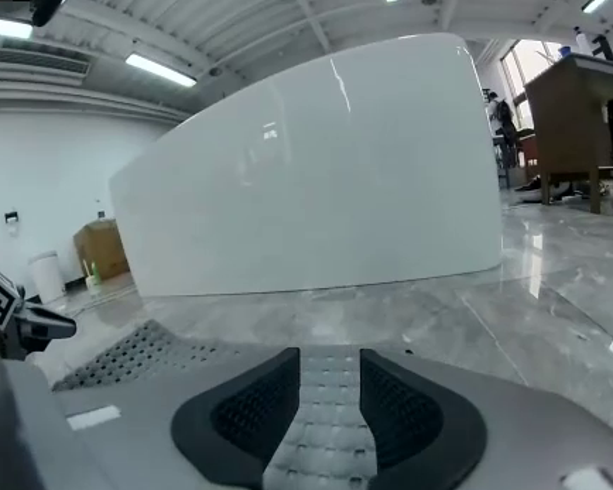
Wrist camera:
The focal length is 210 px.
**Question:** Depth to pixel (483, 235), please. Roughly is fine.
**Answer:** About 37 cm.

**Question:** Checking: how far is pixel (245, 78) from pixel (449, 253)? Roughly is fine.
**Answer:** Best guess: 437 cm.

**Question:** What's the straight distance from pixel (479, 298) over to pixel (483, 235)? Roughly is fine.
**Answer:** Just about 16 cm.

**Question:** Looking at this photo, what's the depth of pixel (449, 253)? Roughly is fine.
**Answer:** 40 cm, roughly.

**Question:** What's the range from the camera to pixel (479, 298)? Roughly is fine.
**Answer:** Its depth is about 29 cm.

**Question:** Judge whether pixel (302, 105) lies more than 110 cm away from the camera. Yes or no?
**Answer:** No.

